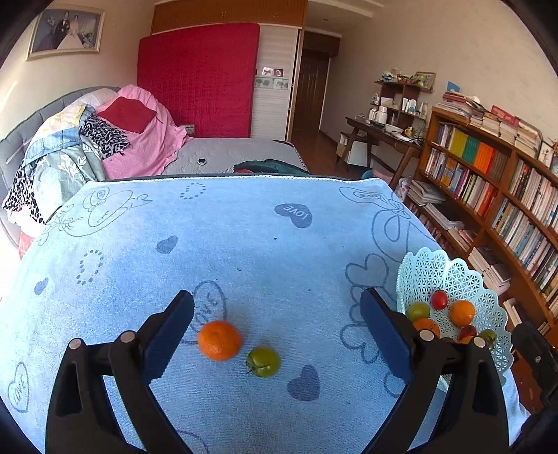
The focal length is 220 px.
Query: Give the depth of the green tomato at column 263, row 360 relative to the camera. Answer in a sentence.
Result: I'd say 15.8 centimetres.
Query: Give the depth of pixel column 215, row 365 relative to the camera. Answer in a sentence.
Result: I'd say 16.7 centimetres.
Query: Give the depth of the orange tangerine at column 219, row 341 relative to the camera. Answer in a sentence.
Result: I'd say 16.3 centimetres.
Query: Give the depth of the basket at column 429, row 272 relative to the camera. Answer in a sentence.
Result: I'd say 24.4 centimetres.
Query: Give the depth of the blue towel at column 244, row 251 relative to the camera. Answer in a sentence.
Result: I'd say 29.1 centimetres.
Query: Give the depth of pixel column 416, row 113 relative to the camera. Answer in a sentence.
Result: I'd say 153.5 centimetres.
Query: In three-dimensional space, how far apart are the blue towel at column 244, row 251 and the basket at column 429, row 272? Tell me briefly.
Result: About 26.6 centimetres, straight-line.
